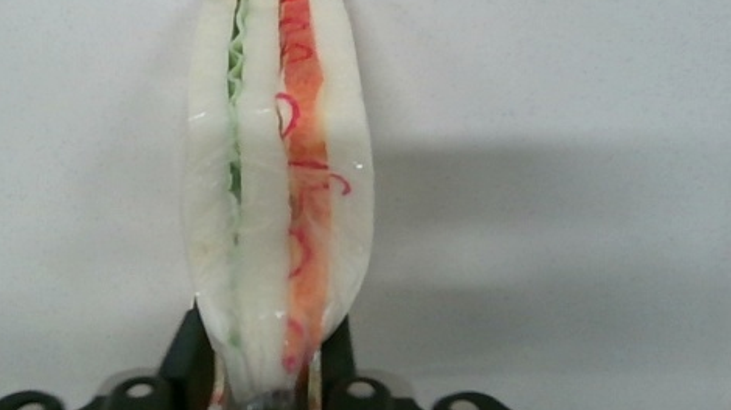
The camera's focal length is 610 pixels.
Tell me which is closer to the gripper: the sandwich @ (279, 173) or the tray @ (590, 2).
It's the sandwich that's closer.
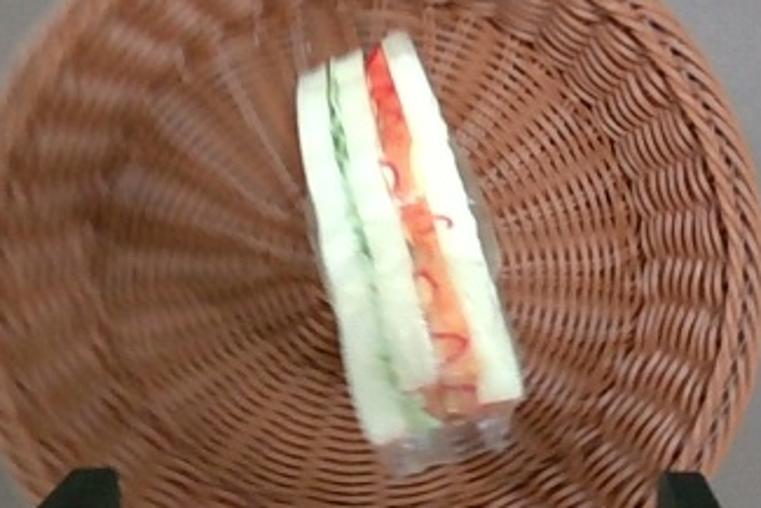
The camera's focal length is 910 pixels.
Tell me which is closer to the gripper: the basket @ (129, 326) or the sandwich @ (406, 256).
It's the sandwich that's closer.
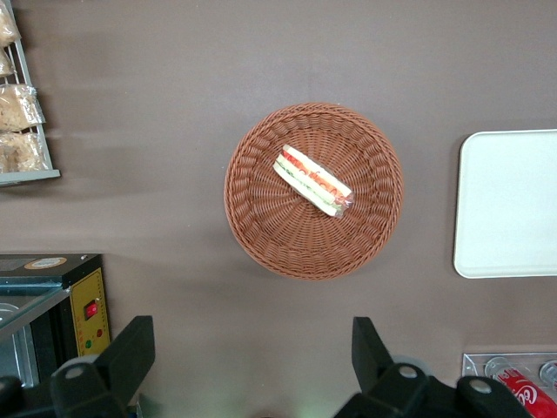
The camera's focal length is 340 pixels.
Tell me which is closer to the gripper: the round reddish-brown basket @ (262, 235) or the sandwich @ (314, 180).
It's the sandwich that's closer.
